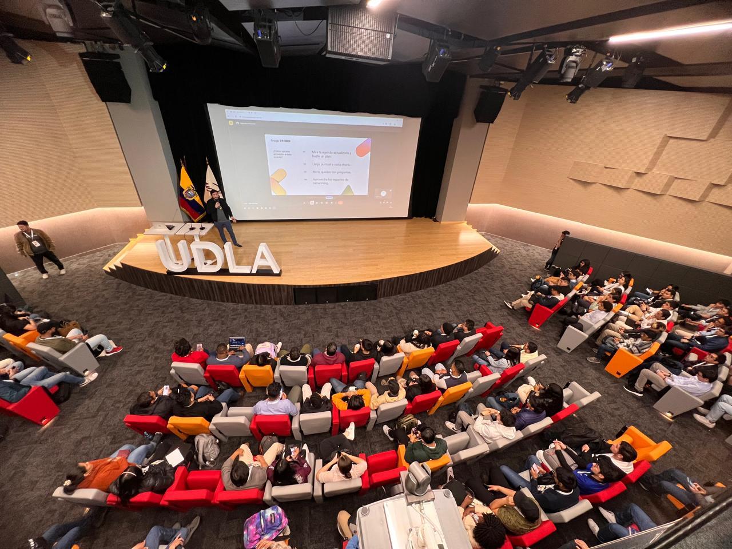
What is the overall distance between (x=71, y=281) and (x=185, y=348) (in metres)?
4.97

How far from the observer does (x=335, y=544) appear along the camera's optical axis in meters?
2.74

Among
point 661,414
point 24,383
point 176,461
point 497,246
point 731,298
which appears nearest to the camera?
point 176,461

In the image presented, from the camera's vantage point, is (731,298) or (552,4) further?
(731,298)

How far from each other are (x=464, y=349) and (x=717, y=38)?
521 cm

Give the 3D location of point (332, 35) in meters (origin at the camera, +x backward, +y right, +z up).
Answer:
(-3.52, -0.43, 3.06)

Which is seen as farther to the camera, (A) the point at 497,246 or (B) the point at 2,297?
(A) the point at 497,246

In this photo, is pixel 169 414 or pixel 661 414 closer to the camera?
pixel 169 414

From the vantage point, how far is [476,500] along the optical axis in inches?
108

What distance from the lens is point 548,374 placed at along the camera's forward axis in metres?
4.82

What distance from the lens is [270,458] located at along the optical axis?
2.93 metres

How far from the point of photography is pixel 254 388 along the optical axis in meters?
4.14

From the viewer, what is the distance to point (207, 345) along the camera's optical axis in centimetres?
488

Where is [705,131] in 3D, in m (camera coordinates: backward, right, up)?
(-6.33, 7.84, 3.30)

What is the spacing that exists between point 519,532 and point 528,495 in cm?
34

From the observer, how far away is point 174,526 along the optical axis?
270 centimetres

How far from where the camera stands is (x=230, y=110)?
643 centimetres

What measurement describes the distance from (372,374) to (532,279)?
5798 mm

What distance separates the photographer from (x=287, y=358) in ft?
12.7

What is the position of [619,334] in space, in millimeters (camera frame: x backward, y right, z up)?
(-5184, 4786, -1128)

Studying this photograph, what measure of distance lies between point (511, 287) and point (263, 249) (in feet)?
20.2

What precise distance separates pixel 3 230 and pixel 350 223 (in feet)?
26.2

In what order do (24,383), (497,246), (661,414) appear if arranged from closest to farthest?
(24,383), (661,414), (497,246)
